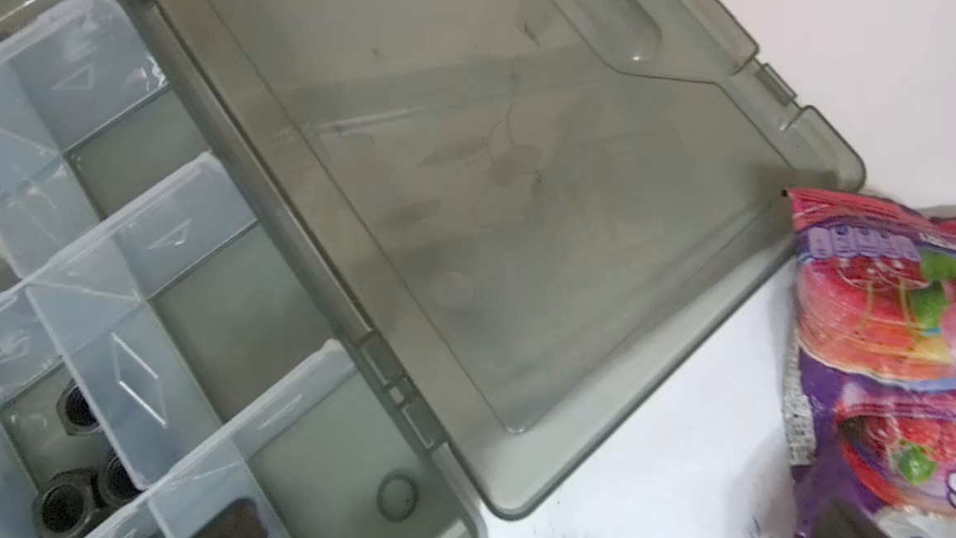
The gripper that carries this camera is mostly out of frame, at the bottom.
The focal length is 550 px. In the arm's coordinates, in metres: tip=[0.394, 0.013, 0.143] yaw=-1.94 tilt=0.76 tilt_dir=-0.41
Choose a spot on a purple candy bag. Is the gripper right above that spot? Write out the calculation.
Purple candy bag: at (944, 420)
Spot straight below the gripper: (520, 454)
Error right in the picture ≈ 0.142 m
Error up in the picture ≈ 0.012 m
Picture right, in the arm's axes = (cos(yaw), sin(yaw)) = (cos(-1.94), sin(-1.94)) = (-0.361, -0.933)
Picture up, in the arm's axes = (-sin(yaw), cos(yaw)) = (0.933, -0.361)
Move = error right · picture right + error up · picture up = 0.142 · (-0.361, -0.933) + 0.012 · (0.933, -0.361) = (-0.040, -0.137) m
New position = tip + move = (0.394, 0.013) + (-0.040, -0.137) = (0.354, -0.124) m
Length of the move = √((-0.040)² + (-0.137)²) = 0.143 m
Lined up (within 0.02 m)? 0.143 ≥ 0.02, so no
